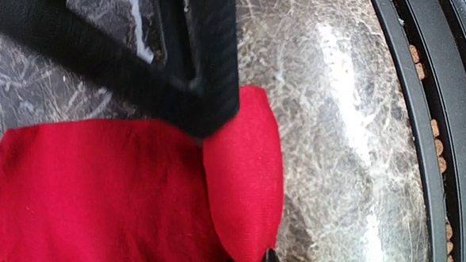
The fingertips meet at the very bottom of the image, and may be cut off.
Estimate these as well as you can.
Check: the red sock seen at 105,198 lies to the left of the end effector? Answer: yes
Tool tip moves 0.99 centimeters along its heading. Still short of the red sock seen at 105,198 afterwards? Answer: yes
